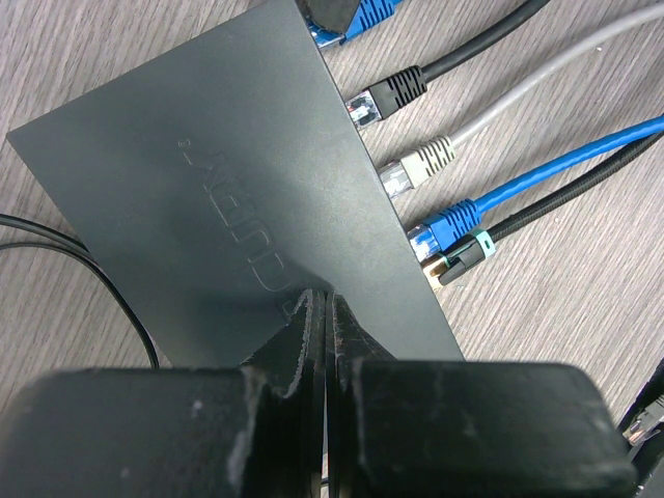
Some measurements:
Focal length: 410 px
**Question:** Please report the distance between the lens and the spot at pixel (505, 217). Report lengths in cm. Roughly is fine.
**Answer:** 19 centimetres

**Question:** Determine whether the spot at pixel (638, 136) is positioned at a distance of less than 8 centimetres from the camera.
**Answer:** No

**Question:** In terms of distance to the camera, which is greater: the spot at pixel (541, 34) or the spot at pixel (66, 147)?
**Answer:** The spot at pixel (541, 34)

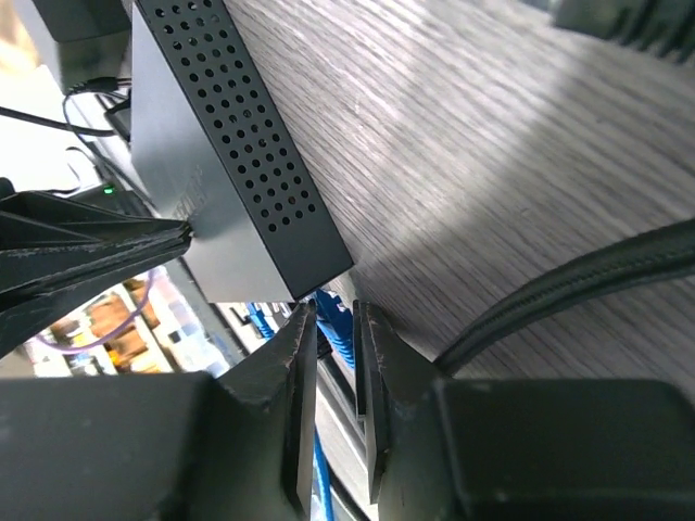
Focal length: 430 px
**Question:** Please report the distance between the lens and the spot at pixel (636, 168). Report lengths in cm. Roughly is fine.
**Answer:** 6 centimetres

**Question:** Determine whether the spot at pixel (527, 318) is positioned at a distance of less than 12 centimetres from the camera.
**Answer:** Yes

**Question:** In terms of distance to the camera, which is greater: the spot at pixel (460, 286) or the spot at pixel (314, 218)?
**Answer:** The spot at pixel (314, 218)

